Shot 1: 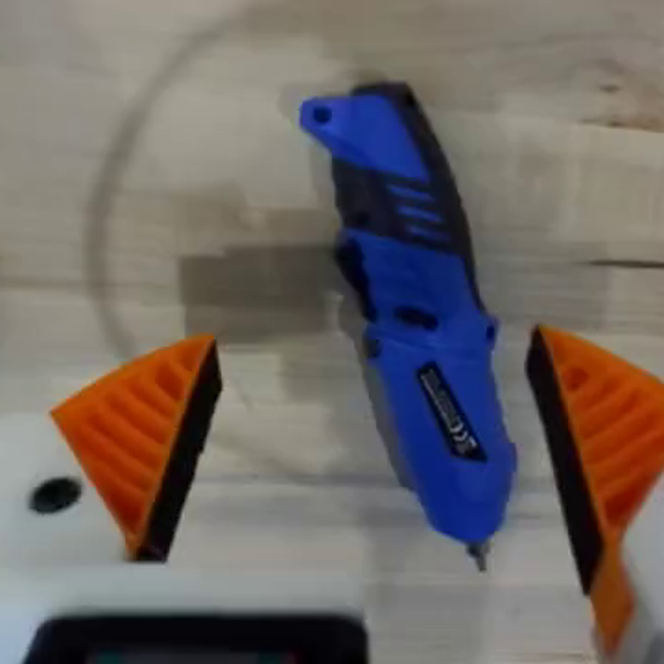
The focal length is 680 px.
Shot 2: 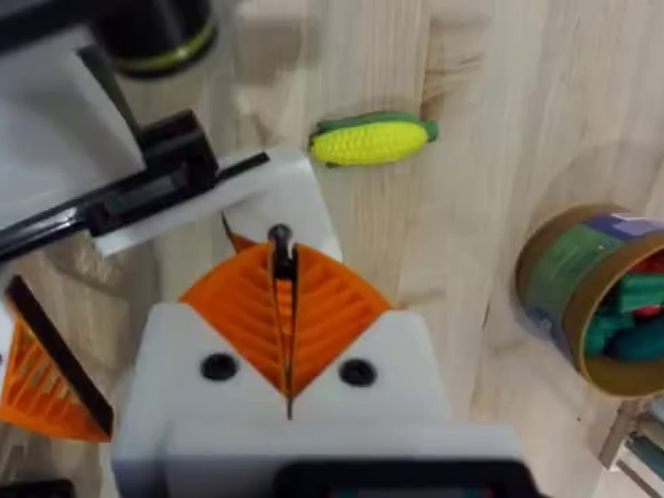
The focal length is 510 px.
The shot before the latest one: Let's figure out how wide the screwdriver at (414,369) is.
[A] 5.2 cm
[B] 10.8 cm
A
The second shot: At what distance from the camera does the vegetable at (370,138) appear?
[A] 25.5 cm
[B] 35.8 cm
B
